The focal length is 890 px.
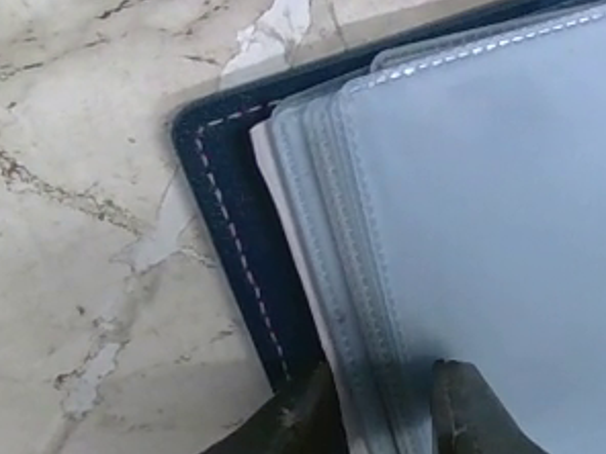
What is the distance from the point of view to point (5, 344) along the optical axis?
0.140 m

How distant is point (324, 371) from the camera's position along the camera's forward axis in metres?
0.136

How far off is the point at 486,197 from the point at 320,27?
36mm

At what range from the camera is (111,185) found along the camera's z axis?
0.135m

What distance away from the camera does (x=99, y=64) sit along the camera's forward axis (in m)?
0.129

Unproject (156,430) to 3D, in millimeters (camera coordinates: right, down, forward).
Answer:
(-24, 34, 151)

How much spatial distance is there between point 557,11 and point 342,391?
6.9 cm

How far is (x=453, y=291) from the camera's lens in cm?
14.1

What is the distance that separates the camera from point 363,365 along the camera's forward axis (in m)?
0.144

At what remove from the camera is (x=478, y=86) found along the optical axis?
131 millimetres

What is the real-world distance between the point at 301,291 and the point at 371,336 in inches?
0.52

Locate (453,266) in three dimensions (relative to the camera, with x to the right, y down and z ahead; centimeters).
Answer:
(2.4, 0.6, 14.0)

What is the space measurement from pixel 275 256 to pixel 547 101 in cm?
4.9

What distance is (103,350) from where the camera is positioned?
144 mm

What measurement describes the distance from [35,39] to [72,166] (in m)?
0.018

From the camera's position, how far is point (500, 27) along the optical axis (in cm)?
13.2

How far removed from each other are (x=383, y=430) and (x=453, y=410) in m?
0.038

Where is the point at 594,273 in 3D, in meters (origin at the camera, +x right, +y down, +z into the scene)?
(0.050, 0.008, 0.146)
